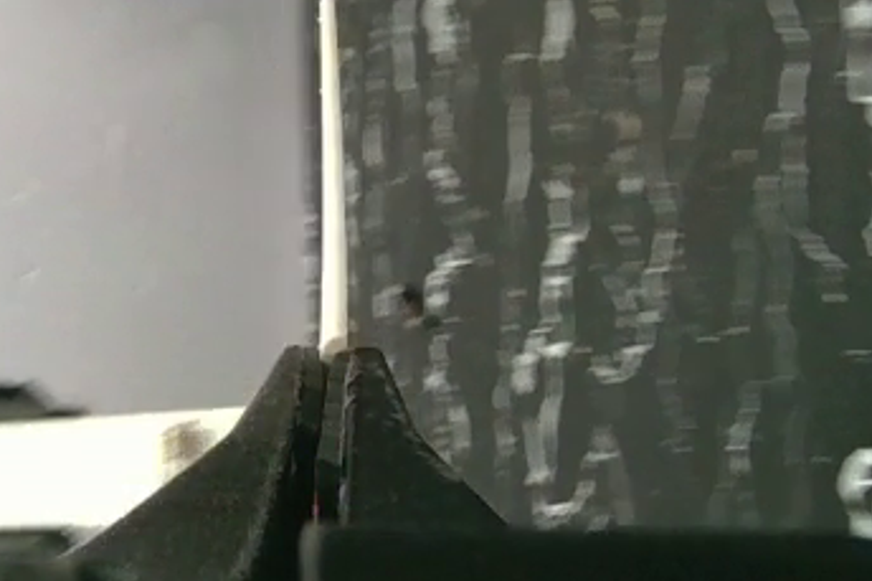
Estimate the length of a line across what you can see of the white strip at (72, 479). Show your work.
Real size ≈ 3.0 cm
Edges: (69, 420), (76, 529)
Apparent size = √((76 − 69)² + (529 − 420)²) = 109 px
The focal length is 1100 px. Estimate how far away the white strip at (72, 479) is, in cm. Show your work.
Depth = focal length × real size ÷ apparent size = 1100 × 3.0 ÷ 109 = 30.3 cm
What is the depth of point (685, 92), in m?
0.395
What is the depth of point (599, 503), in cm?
46.9
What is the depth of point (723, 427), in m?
0.386
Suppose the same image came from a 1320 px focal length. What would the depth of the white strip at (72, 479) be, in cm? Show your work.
Depth = focal length × real size ÷ apparent size = 1320 × 3.0 ÷ 109 = 36.3 cm
